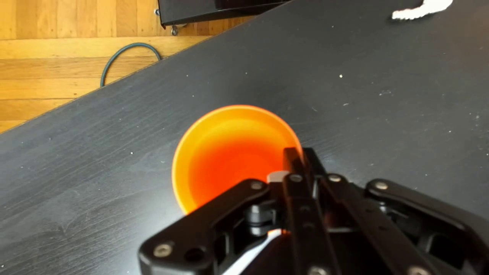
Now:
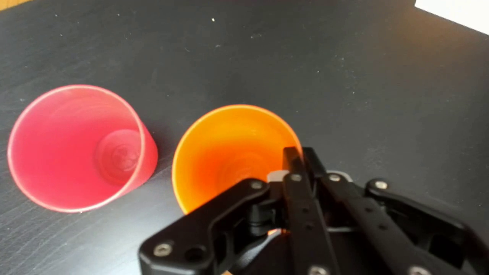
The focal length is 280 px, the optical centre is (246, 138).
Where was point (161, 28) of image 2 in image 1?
[288, 87]
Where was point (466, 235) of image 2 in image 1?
on the gripper
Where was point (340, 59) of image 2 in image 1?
[474, 117]
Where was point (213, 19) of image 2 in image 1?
[340, 75]
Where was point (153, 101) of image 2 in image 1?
hidden
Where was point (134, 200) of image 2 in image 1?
hidden
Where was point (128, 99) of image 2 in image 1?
hidden
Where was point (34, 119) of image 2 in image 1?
hidden
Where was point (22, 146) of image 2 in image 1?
hidden
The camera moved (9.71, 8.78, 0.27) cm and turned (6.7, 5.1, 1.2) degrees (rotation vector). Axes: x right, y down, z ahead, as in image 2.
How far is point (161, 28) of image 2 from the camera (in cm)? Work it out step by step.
Match in image 1: (288, 87)
Lens distortion: small
With the camera's turn undone = (288, 87) rotated by (-6.7, -5.1, -1.2) degrees = (262, 120)
Shift in x = 262 - 161 = 101 px
Pixels from centre = 262 - 246 = 16 px
Depth = (focal length * move right - pixels from centre * move ahead) / shift = (280 * 9.71 - 16 * 0.27) / 101 = (2718.8 - 4.32) / 101 = 2714.48 / 101 = 26.9 cm
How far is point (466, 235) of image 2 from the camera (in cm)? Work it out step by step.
Match in image 1: it moves with the camera, so can't triangulate
Depth by eye ~ 9.2 cm
